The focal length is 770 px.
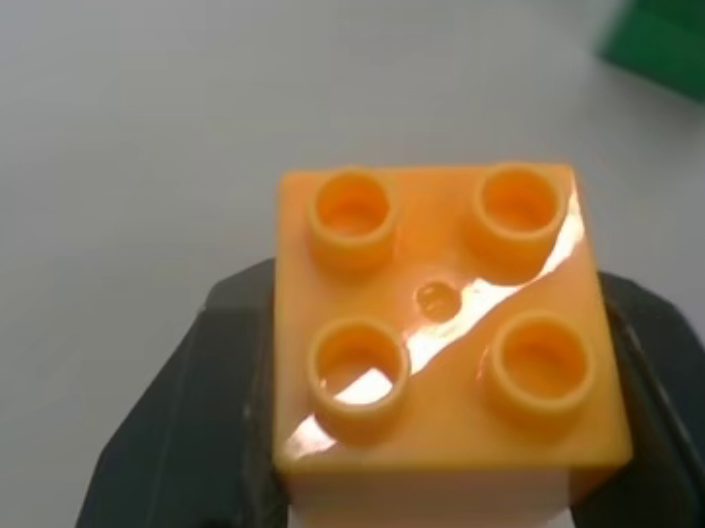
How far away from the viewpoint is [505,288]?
0.252ft

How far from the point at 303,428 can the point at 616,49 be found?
0.136m

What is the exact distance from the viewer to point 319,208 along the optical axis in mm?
78

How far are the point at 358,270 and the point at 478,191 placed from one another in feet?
0.048

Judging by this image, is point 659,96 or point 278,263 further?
point 659,96

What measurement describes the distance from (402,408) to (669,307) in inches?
1.17

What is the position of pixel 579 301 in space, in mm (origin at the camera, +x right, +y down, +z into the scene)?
(22, 4, 77)

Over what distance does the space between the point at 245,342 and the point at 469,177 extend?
0.096 ft

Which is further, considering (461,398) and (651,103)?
(651,103)

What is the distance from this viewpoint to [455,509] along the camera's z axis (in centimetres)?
8.4

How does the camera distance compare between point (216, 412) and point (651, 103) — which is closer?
point (216, 412)

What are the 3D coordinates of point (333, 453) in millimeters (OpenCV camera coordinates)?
(-2, 17, 70)

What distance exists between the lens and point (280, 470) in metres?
0.071

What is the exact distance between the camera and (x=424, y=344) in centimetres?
7.4

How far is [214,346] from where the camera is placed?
73 millimetres

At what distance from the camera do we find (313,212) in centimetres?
7.6

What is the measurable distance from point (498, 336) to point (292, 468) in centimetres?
2.2

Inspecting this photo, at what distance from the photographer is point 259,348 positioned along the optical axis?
0.240ft

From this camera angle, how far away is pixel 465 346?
0.074 meters

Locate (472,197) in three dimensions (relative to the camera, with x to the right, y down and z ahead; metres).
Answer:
(0.012, -0.007, 0.077)
